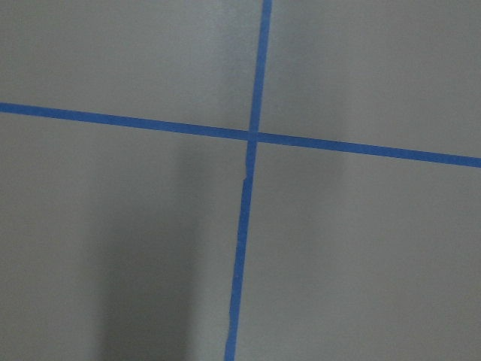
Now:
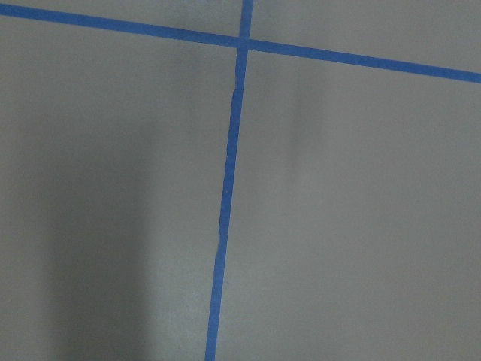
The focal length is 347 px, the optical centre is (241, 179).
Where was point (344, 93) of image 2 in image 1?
[351, 180]
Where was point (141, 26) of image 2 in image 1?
[161, 124]
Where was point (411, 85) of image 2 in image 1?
[417, 171]
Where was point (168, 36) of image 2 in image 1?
[185, 132]
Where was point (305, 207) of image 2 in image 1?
[315, 292]
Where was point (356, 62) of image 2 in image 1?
[361, 150]
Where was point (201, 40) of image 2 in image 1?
[214, 135]
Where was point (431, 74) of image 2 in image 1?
[437, 160]
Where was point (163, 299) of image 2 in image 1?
out of view
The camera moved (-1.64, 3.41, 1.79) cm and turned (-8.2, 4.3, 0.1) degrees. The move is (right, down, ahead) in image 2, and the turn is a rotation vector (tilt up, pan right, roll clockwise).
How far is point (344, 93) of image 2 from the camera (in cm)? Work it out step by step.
Same point in image 1: (351, 180)
Lens distortion: small
Corrected for the turn = (351, 180) rotated by (8.2, -4.3, -0.1) degrees = (324, 130)
Parallax in y = 130 - 93 = 37 px
Pixels from centre = 130 - 179 = -49 px
Depth = (focal length * move down - pixels from centre * move ahead) / parallax = (347 * 3.41 - (-49) * 1.79) / 37 = (1183.27 - (-87.71)) / 37 = 1270.98 / 37 = 34.4 cm
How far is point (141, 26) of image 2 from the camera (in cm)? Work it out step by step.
Same point in image 1: (161, 124)
Lens distortion: small
Corrected for the turn = (161, 124) rotated by (8.2, -4.3, -0.1) degrees = (130, 70)
Parallax in y = 70 - 26 = 44 px
Pixels from centre = 70 - 179 = -109 px
Depth = (focal length * move down - pixels from centre * move ahead) / parallax = (347 * 3.41 - (-109) * 1.79) / 44 = (1183.27 - (-195.11)) / 44 = 1378.38 / 44 = 31.3 cm
